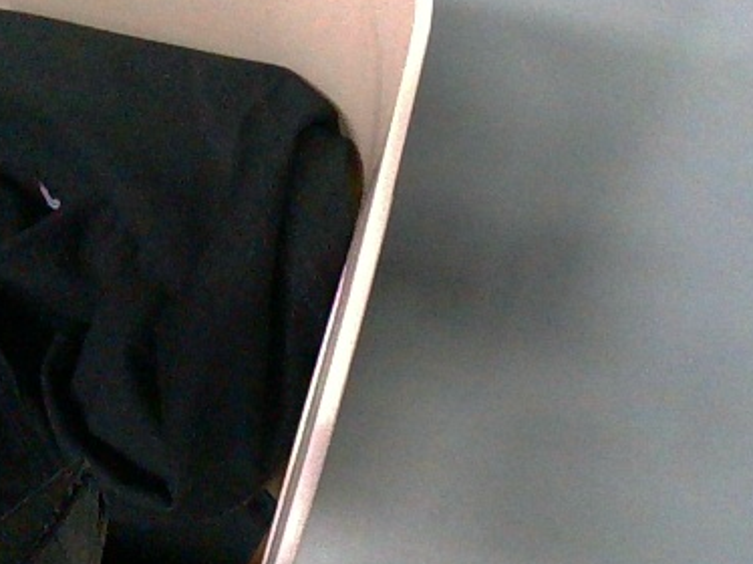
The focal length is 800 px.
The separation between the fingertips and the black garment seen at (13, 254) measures 264 millimeters.
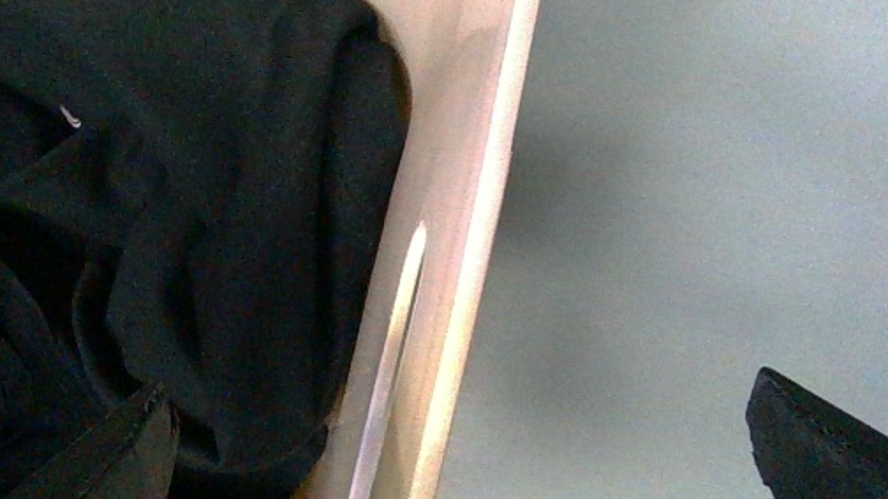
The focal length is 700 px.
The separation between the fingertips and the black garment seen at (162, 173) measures 183 millimeters.
